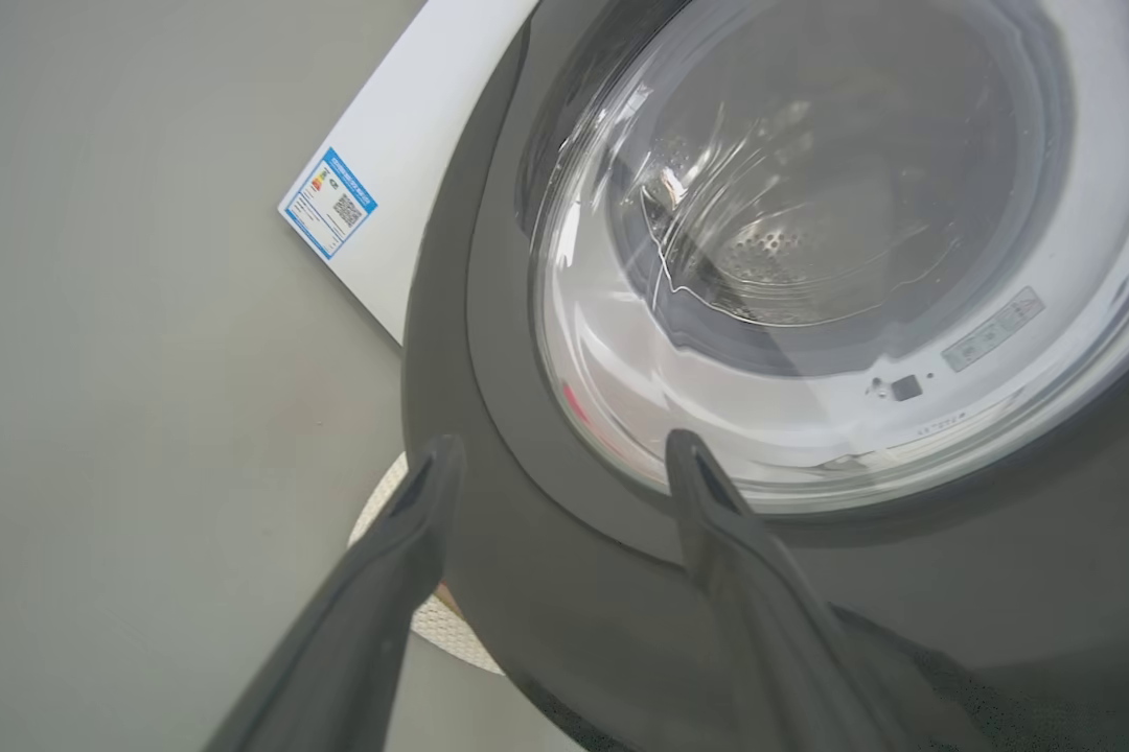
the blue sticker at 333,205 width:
7.4 cm
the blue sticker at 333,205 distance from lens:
55.4 cm
